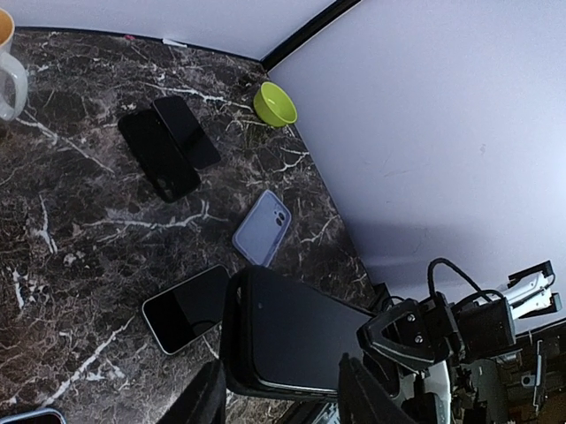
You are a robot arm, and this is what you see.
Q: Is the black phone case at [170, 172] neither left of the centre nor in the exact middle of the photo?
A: No.
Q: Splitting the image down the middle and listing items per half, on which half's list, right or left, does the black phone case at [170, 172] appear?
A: Left.
